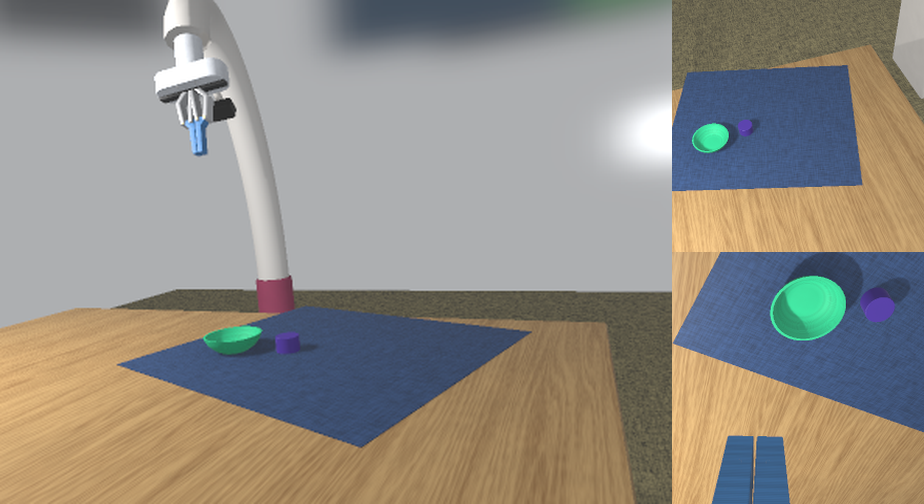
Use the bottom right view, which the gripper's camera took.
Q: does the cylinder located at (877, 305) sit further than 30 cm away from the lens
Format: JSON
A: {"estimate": true}
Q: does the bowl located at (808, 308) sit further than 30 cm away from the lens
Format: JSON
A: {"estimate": true}
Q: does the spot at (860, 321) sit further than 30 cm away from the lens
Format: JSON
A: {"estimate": true}
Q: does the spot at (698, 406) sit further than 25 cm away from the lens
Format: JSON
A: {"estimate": true}
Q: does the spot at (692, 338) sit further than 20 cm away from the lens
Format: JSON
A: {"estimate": true}
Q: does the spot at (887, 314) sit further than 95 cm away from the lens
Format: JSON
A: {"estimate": false}
